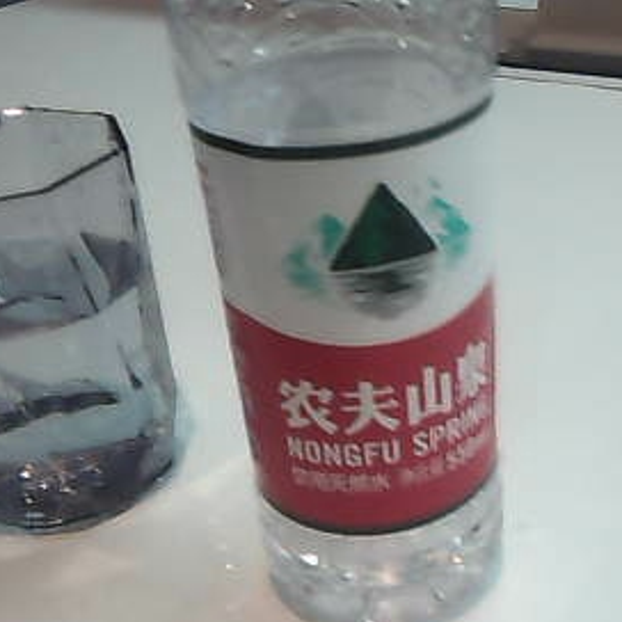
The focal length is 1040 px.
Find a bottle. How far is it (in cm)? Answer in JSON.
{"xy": [332, 12], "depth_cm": 16.3}
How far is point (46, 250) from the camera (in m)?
0.25
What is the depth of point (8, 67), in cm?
78.3
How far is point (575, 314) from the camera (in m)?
0.39
